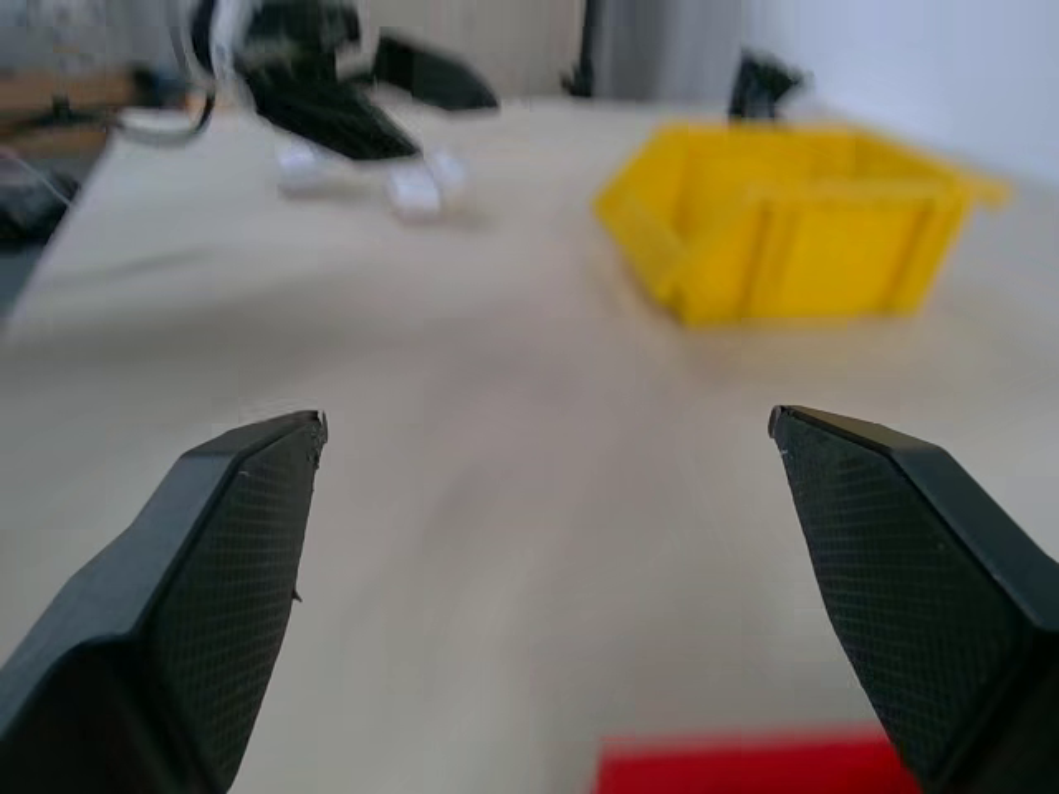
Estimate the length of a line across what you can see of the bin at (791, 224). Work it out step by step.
True size ≈ 18.8 cm
Edge pixels: (604, 224), (962, 224)
Apparent size = 962 - 604 = 358 px
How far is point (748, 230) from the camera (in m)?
0.31
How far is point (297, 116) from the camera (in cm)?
28.4
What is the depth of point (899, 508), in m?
0.07
